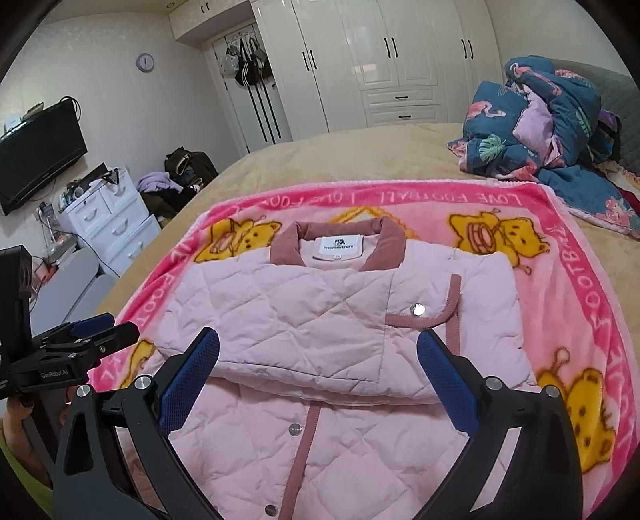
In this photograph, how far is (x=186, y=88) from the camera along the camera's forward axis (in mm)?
1978

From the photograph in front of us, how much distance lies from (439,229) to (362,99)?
2183 mm

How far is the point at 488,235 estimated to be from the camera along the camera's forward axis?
0.39 m

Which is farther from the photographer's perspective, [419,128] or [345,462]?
[419,128]

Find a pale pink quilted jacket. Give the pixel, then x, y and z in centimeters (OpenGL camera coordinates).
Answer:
(320, 316), at (0.2, -5.9, -26.5)

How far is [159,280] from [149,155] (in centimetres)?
192.0

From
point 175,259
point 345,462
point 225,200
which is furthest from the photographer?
point 225,200

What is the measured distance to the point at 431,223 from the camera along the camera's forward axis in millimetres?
455

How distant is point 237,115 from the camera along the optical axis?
2763mm

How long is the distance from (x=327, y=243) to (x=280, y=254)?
0.297 feet

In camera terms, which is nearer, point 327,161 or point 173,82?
point 327,161

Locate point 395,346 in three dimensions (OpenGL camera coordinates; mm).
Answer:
(76, -81, -222)

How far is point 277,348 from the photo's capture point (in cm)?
24.4

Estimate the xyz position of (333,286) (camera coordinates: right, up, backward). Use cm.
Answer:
(1.7, -2.8, -28.8)

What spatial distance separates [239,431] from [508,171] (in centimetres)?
87.0

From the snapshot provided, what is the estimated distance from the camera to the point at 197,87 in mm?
2132

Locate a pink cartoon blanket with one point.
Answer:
(580,288)

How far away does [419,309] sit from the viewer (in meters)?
0.24

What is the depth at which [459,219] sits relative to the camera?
17.45 inches
